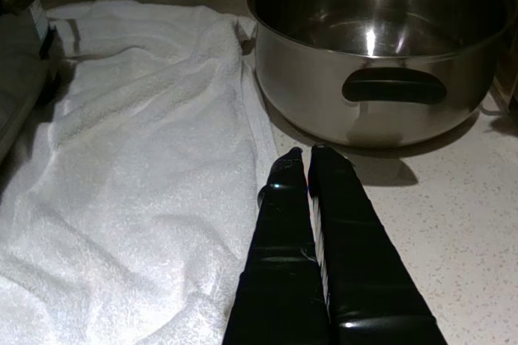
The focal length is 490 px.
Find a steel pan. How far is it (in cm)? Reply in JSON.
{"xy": [381, 39], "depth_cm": 55.9}
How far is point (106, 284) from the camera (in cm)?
36.2
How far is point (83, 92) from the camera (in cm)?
55.5
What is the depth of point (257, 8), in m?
0.470
